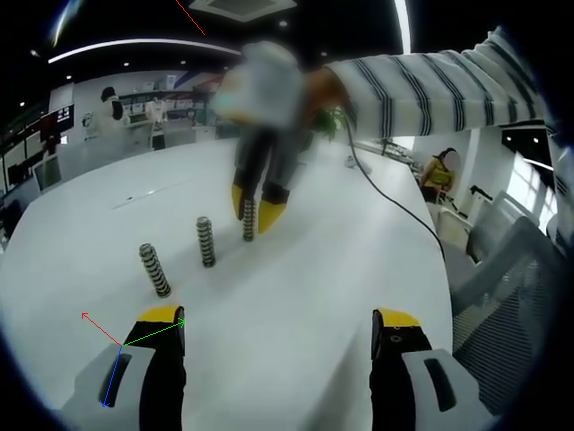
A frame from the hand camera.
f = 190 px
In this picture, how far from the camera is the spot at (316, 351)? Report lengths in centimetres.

12.7

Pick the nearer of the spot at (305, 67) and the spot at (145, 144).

spot at (145, 144)

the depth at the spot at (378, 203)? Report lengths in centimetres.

42.7

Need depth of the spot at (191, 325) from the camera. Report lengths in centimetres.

13.3

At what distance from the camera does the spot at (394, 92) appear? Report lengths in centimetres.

13.7

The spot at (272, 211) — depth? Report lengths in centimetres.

21.0

